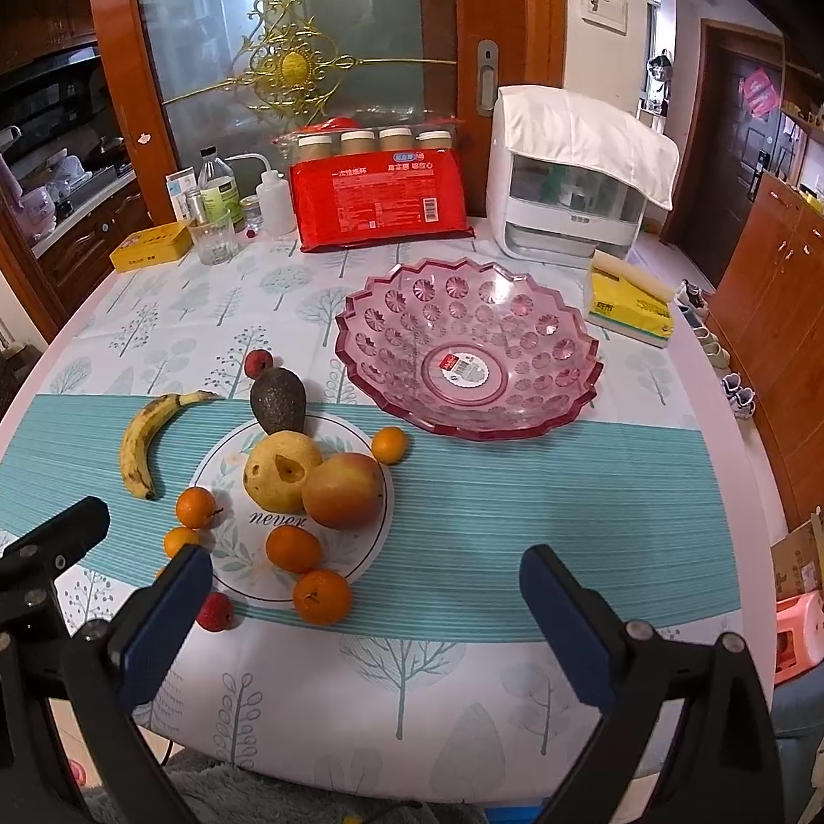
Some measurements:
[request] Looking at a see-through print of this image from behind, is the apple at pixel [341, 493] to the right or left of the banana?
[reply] left
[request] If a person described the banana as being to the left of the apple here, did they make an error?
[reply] no
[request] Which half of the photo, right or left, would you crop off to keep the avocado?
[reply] right
